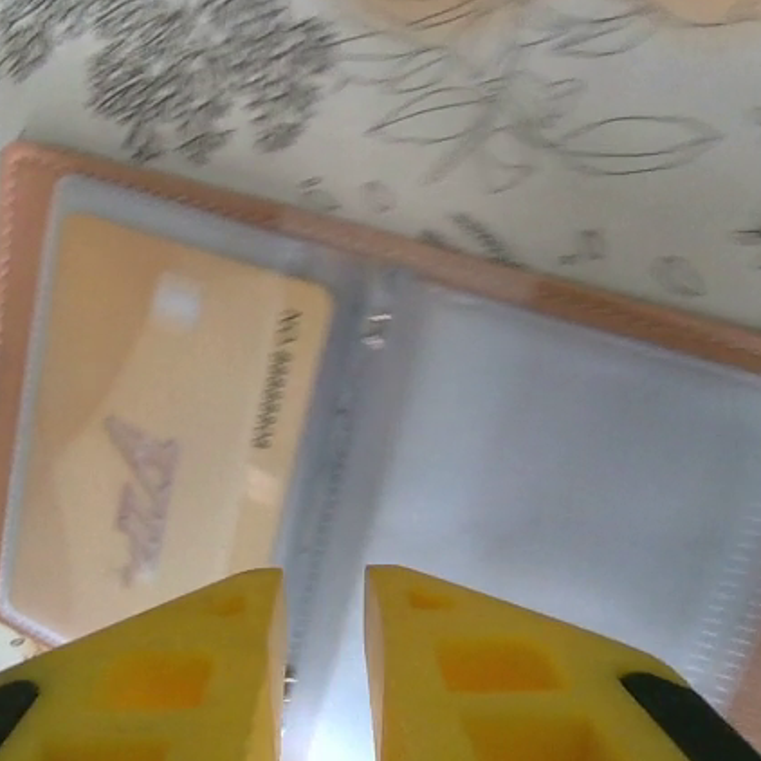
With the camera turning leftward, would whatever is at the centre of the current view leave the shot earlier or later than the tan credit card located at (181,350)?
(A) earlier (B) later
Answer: A
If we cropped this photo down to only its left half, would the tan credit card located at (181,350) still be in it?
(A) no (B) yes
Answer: B
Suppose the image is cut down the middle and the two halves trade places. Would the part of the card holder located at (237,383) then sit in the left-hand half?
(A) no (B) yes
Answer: A
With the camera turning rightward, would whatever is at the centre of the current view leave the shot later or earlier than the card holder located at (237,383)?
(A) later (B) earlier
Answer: A
